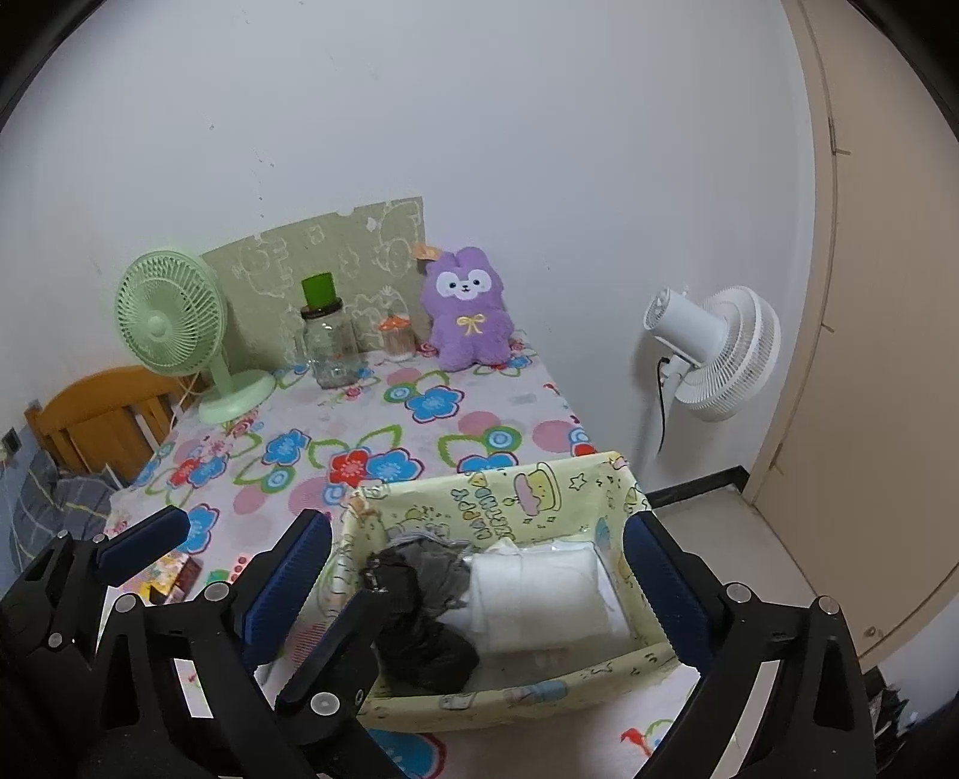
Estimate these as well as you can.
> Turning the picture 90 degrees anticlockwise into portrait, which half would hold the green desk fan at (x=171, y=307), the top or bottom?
bottom
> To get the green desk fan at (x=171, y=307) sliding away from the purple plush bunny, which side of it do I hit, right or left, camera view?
right
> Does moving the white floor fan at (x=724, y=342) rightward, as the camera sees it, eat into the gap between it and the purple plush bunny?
no
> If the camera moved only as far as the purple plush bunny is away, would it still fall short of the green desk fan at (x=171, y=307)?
no
